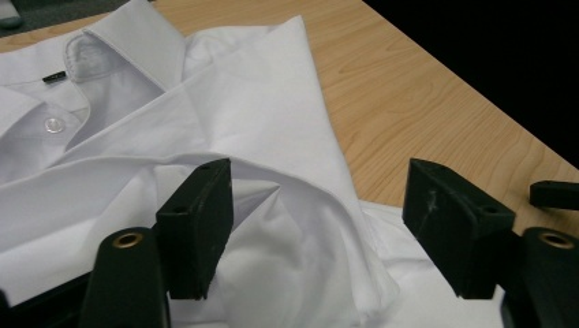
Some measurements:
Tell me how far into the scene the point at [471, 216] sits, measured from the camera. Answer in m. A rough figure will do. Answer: 0.07 meters.
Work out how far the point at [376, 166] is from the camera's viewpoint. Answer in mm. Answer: 244 millimeters.
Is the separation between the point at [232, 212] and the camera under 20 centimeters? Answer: Yep.
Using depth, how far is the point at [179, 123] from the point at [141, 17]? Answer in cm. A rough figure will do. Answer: 8 centimeters.
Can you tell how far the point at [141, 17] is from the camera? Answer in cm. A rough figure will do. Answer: 19 centimeters.
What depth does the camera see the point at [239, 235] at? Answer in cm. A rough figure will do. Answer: 14 centimeters.
